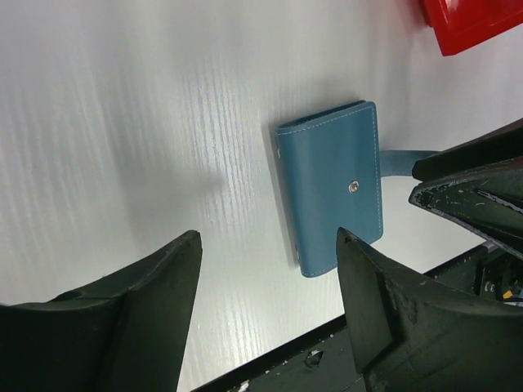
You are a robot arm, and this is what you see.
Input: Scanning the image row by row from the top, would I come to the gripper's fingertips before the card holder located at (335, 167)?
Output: No.
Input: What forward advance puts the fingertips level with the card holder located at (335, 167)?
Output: That'd be 6.4 cm.
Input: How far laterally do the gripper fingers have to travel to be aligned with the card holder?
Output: For the card holder: 4.3 cm to the right.
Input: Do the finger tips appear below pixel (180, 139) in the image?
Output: Yes.
